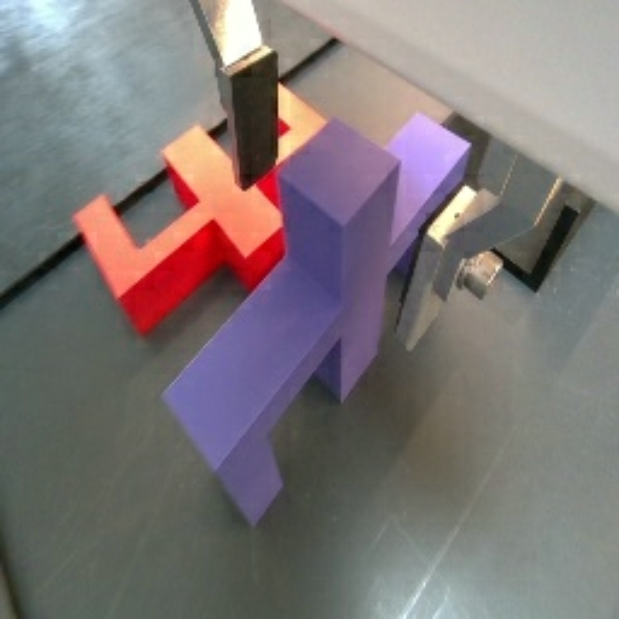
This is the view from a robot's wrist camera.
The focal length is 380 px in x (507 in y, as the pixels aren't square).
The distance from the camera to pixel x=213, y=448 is 0.124 m.
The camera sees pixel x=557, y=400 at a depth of 0.190 m.
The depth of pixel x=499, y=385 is 0.196 m.
